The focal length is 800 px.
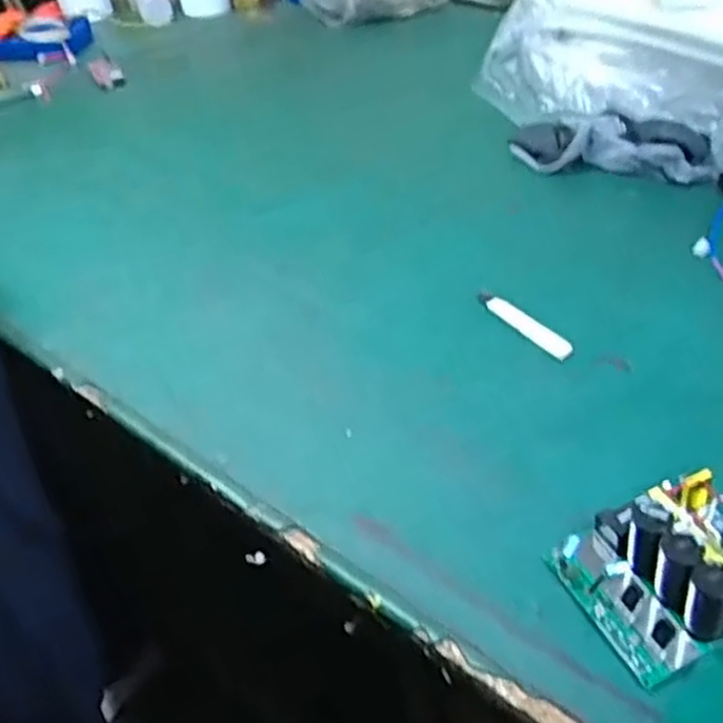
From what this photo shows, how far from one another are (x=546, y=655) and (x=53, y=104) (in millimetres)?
1388

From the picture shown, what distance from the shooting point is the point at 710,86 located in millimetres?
1081

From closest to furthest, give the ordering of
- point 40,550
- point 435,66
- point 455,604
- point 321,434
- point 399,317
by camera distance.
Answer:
1. point 455,604
2. point 321,434
3. point 399,317
4. point 40,550
5. point 435,66

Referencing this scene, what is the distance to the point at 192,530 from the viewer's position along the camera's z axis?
1.087 meters

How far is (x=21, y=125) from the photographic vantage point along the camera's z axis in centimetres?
145.4

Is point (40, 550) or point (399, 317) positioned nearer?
point (399, 317)

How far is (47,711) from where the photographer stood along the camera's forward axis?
3.869ft

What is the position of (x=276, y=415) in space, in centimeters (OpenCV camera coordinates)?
(-7.5, 5.0, 76.1)

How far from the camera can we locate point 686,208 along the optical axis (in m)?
0.948

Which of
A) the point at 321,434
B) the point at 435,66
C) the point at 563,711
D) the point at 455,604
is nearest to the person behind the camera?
the point at 563,711

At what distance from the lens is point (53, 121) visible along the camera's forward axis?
4.965ft

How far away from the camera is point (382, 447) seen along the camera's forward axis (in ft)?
2.357

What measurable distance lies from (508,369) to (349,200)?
424mm

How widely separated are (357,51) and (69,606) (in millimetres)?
1202

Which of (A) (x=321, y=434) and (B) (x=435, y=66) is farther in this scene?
(B) (x=435, y=66)

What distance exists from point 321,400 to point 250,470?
10.6 centimetres

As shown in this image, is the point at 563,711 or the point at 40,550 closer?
the point at 563,711

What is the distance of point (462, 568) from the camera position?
600 mm

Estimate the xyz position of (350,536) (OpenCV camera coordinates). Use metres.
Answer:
(-0.005, 0.137, 0.632)

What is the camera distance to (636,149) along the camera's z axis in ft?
3.310

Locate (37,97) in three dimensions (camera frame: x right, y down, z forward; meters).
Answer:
(-0.573, -0.476, 1.531)

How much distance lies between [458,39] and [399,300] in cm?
95.1

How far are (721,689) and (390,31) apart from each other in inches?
59.05
